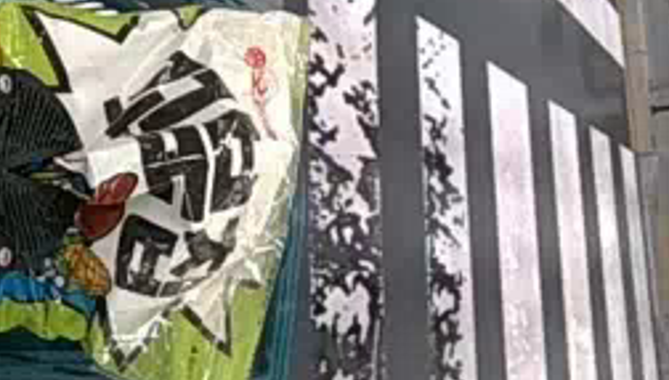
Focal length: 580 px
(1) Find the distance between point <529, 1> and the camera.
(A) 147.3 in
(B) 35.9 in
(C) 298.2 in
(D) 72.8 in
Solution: A
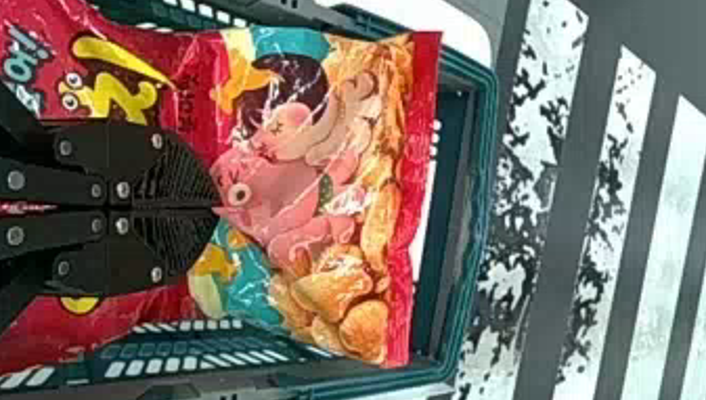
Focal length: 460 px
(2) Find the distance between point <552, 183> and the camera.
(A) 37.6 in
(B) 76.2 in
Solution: B
